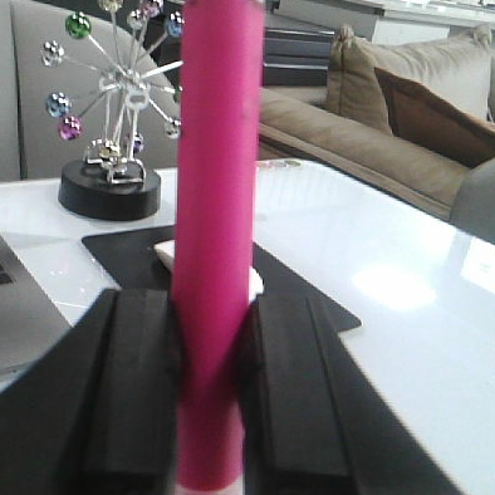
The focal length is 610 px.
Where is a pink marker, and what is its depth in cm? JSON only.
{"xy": [224, 10], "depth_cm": 10.2}
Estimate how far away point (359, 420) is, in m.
0.080
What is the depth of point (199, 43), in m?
0.104
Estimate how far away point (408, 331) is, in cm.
50.6
